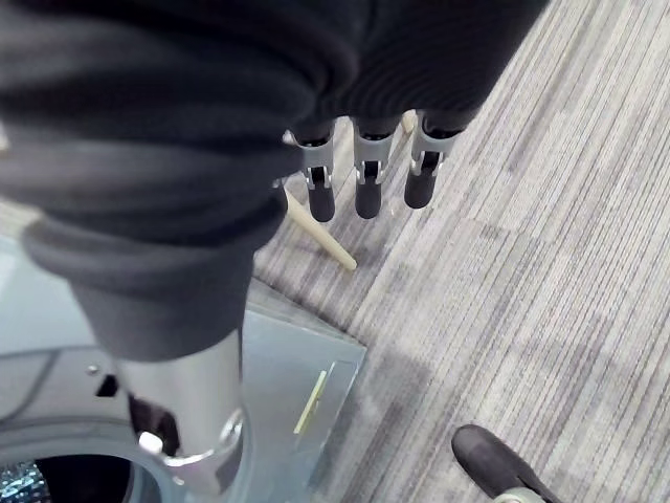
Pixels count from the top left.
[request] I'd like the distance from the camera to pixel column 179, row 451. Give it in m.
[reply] approx. 0.076 m
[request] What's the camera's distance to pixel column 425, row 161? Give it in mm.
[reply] approx. 145 mm
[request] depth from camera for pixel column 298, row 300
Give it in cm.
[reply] approx. 68.4 cm
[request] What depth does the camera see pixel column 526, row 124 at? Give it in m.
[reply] approx. 0.589 m
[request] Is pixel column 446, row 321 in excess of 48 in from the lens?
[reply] no
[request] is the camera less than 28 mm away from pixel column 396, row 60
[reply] no
